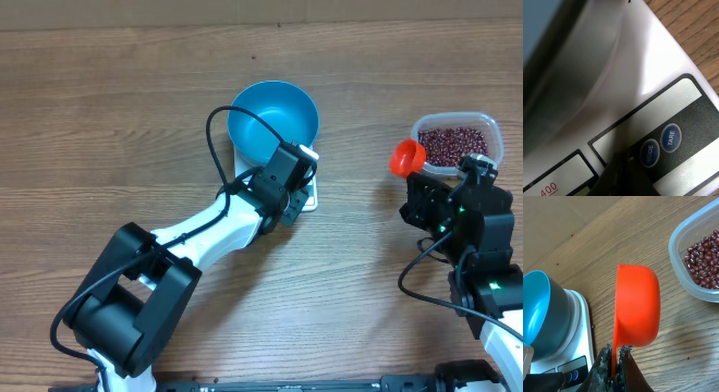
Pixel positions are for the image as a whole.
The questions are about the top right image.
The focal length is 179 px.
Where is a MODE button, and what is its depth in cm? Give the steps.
Location: (650, 152)
Opposite edges: (650, 139), (650, 167)
Apparent size = 167 - 139 = 28 px
Actual size ≈ 1.5 cm
Depth = focal length × actual size / apparent size = 179 × 1.5 / 28 = 9.6 cm
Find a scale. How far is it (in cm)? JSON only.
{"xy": [670, 98], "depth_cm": 9.6}
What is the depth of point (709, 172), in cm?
9.6
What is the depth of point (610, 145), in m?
0.097
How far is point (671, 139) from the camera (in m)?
0.096
